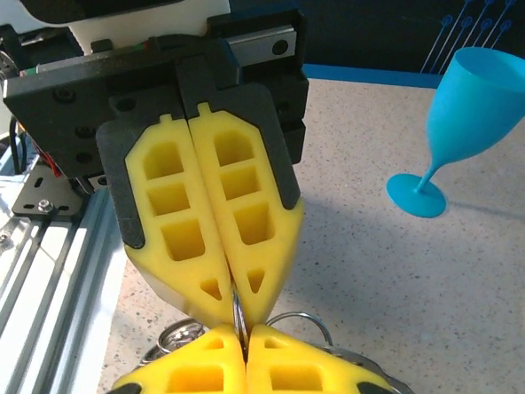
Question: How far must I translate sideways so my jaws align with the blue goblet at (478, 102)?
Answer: 205 millimeters right

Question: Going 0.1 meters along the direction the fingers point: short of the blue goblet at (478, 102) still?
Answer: yes

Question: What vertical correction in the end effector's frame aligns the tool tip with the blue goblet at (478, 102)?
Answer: 28 millimeters up

